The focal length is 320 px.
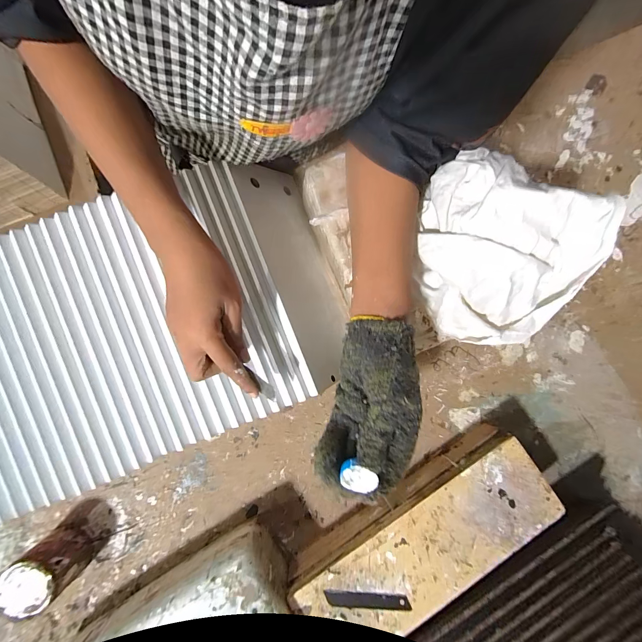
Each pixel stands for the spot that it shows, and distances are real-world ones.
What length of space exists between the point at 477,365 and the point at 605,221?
0.778ft

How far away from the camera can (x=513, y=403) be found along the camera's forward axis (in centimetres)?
45.3

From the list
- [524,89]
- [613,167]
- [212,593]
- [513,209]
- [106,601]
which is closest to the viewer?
[524,89]

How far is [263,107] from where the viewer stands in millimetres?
228

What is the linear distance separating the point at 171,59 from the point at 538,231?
1.089ft

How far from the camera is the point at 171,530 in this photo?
1.402ft

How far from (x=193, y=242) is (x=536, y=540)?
48.9 cm

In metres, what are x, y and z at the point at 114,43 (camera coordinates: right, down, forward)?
(-0.137, -0.184, 0.212)

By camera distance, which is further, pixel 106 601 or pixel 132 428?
pixel 106 601

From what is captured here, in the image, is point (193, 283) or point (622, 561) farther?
point (622, 561)

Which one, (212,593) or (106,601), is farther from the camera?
(106,601)

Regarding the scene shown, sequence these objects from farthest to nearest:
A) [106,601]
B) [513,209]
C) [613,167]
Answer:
1. [613,167]
2. [106,601]
3. [513,209]

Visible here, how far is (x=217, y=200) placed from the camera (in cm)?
37.0

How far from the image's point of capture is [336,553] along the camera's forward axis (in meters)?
0.38

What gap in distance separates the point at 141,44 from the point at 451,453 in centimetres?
51.7

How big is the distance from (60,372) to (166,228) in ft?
0.73

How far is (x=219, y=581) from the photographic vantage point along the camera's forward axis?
13.37 inches

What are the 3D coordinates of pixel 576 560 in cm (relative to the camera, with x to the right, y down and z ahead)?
(29.1, 27.3, 36.4)

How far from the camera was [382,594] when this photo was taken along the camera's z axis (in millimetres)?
360

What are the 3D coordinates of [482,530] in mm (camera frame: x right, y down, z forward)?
(186, 242, 368)

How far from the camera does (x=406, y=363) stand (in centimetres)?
27.6

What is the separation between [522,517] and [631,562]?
0.404ft

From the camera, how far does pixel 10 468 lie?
34.1 cm
